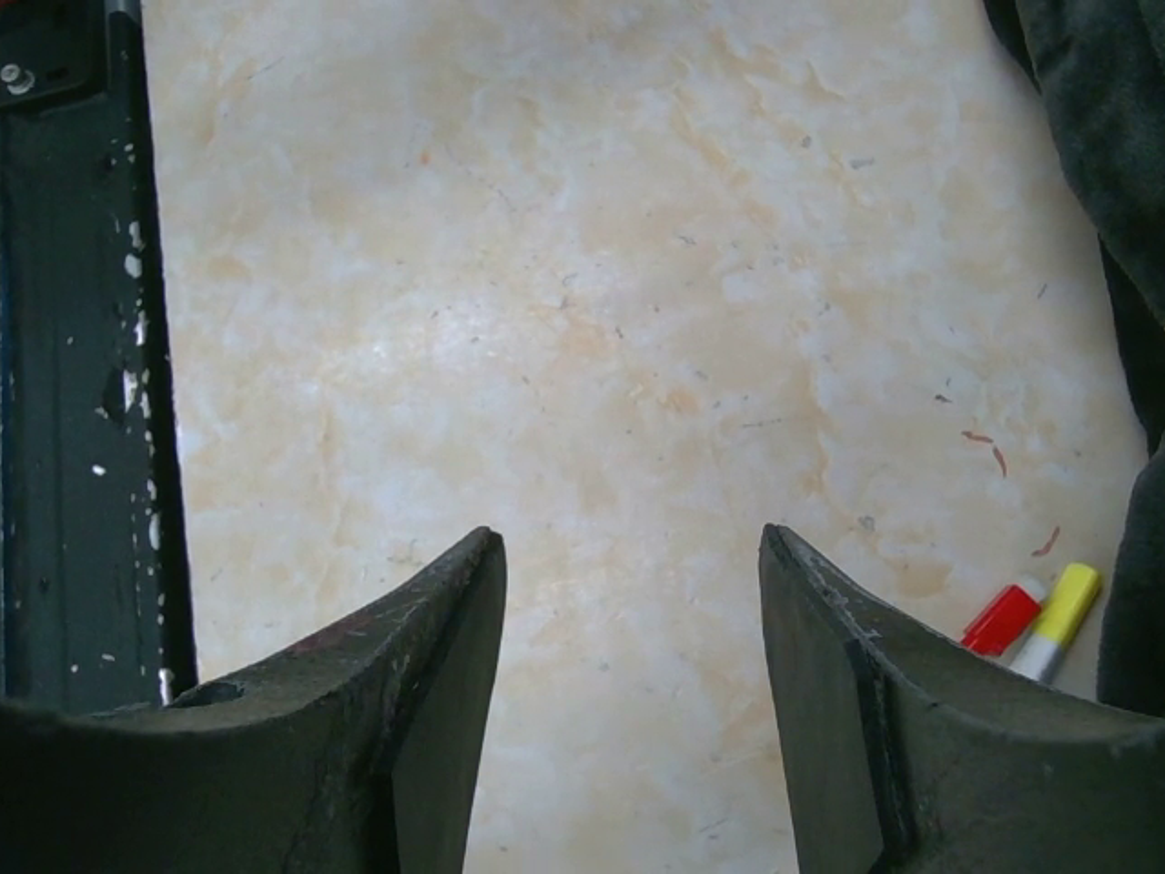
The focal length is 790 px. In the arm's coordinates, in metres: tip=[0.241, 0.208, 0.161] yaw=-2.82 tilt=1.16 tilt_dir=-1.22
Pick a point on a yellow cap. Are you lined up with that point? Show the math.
Yellow cap: pixel (1080, 583)
Spot straight below the gripper: (664, 615)
Error right in the picture ≈ 0.145 m
Error up in the picture ≈ 0.009 m
Picture right, in the arm's axes = (cos(yaw), sin(yaw)) = (cos(-2.82), sin(-2.82)) = (-0.949, -0.316)
Picture up, in the arm's axes = (-sin(yaw), cos(yaw)) = (0.316, -0.949)
Move = error right × picture right + error up × picture up = 0.145 × (-0.949, -0.316) + 0.009 × (0.316, -0.949) = (-0.135, -0.054) m
Goal = tip + move = (0.241, 0.208) + (-0.135, -0.054) = (0.106, 0.154) m
Distance to move = √((-0.135)² + (-0.054)²) = 0.145 m
Lined up (within 0.02 m)? 0.145 ≥ 0.02, so no
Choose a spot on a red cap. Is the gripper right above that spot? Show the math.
Red cap: pixel (998, 627)
Spot straight below the gripper: (664, 615)
Error right in the picture ≈ 0.115 m
Error up in the picture ≈ -0.006 m
Picture right, in the arm's axes = (cos(yaw), sin(yaw)) = (cos(-2.82), sin(-2.82)) = (-0.949, -0.316)
Picture up, in the arm's axes = (-sin(yaw), cos(yaw)) = (0.316, -0.949)
Move = error right × picture right + error up × picture up = 0.115 × (-0.949, -0.316) + (-0.006) × (0.316, -0.949) = (-0.111, -0.031) m
Goal = tip + move = (0.241, 0.208) + (-0.111, -0.031) = (0.130, 0.177) m
Distance to move = √((-0.111)² + (-0.031)²) = 0.115 m
Lined up (within 0.02 m)? 0.115 ≥ 0.02, so no
